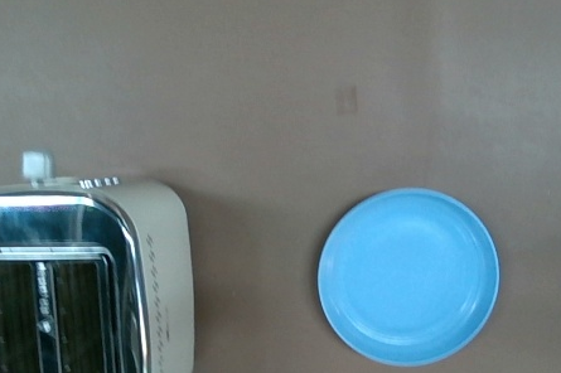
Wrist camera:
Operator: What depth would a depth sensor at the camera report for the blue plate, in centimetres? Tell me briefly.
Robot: Measured from the camera, the blue plate is 54.6cm away.
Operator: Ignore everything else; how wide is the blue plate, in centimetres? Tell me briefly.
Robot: In reality, the blue plate is 19.8cm wide.
